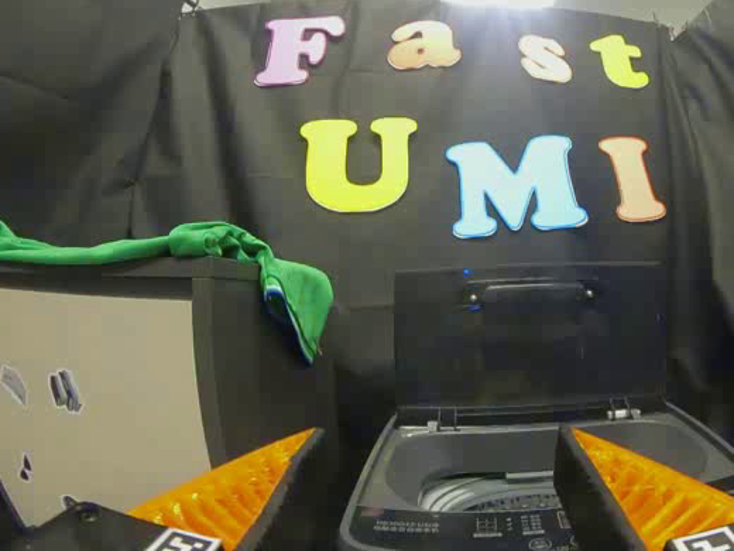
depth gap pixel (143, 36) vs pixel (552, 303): 58.3cm.
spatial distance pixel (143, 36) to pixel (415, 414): 143.6cm.
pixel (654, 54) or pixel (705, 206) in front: Pixel (705, 206).
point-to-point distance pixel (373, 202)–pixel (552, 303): 74.3cm.
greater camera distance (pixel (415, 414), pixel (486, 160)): Pixel (486, 160).
